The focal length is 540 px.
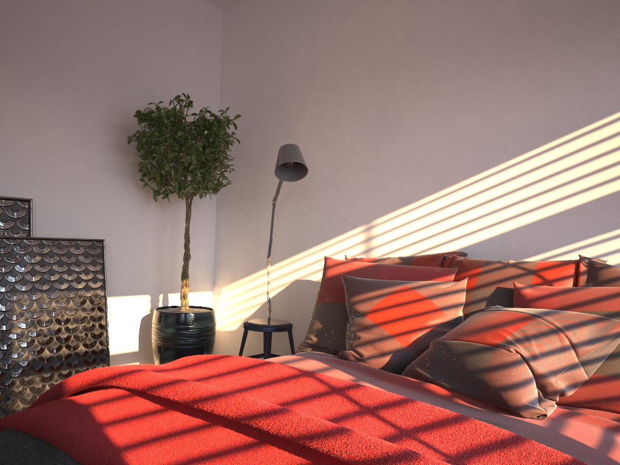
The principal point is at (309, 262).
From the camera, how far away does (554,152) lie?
273cm

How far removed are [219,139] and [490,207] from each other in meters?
1.76

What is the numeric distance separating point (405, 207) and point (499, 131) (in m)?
0.69

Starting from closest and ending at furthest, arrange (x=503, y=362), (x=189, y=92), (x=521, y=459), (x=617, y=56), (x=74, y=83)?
(x=521, y=459), (x=503, y=362), (x=617, y=56), (x=74, y=83), (x=189, y=92)

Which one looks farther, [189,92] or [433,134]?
[189,92]

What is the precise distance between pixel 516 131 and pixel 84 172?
2678mm

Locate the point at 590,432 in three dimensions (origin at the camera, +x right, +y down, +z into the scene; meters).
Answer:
(0.85, 0.51, 1.62)

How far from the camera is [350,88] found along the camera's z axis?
354cm

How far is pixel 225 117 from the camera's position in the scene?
367 cm

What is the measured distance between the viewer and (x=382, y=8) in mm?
3385

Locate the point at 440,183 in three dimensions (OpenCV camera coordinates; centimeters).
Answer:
(76, -46, 314)

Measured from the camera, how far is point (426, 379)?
2.06m

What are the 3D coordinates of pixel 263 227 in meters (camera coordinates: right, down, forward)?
(-0.36, -0.26, 4.06)

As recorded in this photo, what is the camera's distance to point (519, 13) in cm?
284

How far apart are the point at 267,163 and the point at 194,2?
1.39 m

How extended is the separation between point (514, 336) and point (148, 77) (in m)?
3.17

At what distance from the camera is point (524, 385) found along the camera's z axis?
1744 millimetres

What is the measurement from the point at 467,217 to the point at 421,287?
2.34 ft

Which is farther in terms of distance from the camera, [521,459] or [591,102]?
[591,102]

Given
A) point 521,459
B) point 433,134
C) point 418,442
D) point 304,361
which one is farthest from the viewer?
point 433,134

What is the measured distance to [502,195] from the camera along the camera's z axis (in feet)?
9.53

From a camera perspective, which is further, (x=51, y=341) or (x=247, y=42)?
(x=247, y=42)

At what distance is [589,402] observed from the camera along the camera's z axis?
6.09ft
